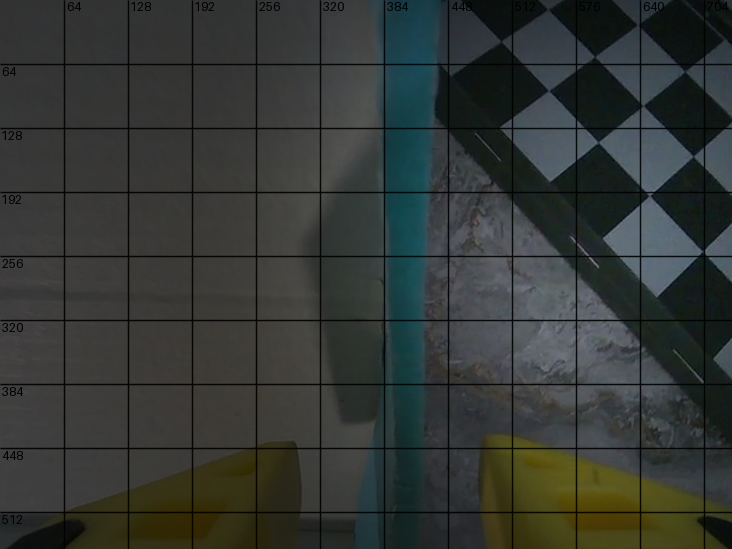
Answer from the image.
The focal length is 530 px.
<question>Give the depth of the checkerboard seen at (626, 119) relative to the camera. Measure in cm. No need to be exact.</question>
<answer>Around 29 centimeters.</answer>
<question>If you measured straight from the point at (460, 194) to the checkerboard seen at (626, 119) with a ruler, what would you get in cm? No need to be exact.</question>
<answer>Around 10 centimeters.</answer>
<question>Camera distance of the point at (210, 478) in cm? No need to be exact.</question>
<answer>Around 8 centimeters.</answer>
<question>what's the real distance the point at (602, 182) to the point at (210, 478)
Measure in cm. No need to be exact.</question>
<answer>Around 26 centimeters.</answer>
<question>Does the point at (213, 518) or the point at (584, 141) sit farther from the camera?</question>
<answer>The point at (584, 141).</answer>
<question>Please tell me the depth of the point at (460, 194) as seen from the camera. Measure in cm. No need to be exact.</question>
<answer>Around 31 centimeters.</answer>
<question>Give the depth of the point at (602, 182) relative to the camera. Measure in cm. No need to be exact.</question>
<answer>Around 27 centimeters.</answer>
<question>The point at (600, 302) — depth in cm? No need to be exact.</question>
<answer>Around 30 centimeters.</answer>
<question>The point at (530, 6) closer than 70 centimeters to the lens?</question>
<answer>Yes.</answer>
